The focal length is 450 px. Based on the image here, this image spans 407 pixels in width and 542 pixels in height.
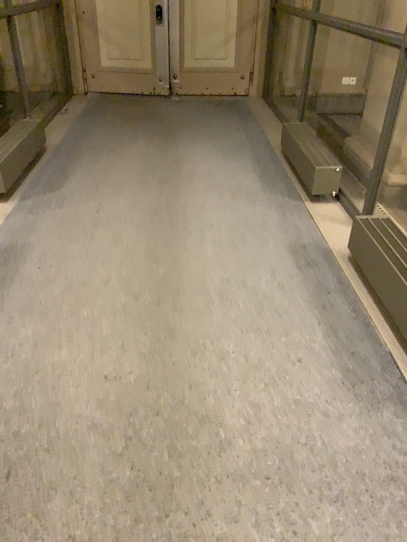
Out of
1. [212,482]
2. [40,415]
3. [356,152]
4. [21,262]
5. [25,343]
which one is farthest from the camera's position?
[356,152]

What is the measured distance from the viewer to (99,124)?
16.2ft

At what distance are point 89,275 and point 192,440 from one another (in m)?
1.21

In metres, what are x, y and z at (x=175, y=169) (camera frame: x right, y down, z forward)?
(-0.23, -0.84, 3.91)

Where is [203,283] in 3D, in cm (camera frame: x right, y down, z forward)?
(0, 10, 245)

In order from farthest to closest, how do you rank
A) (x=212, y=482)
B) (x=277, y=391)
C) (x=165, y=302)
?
(x=165, y=302) → (x=277, y=391) → (x=212, y=482)

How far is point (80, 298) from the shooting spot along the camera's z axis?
2.31 m

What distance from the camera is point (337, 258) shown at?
2713mm

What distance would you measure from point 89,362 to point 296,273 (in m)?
1.26

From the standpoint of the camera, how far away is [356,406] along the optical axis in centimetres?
176

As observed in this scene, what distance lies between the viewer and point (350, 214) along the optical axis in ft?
10.6

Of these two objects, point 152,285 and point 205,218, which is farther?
point 205,218

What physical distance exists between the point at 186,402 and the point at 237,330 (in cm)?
49

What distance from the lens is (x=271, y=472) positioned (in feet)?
5.00

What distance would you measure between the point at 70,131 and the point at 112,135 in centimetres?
46

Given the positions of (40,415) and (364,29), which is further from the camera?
(364,29)

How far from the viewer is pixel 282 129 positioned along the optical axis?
186 inches

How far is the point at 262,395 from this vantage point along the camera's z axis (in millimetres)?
1801

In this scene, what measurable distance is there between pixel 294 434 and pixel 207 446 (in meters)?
0.33

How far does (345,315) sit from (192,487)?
118cm

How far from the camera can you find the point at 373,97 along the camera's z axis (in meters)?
3.68

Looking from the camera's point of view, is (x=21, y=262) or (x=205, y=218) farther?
(x=205, y=218)

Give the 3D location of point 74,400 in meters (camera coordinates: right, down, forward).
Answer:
(-0.50, 0.53, 1.76)
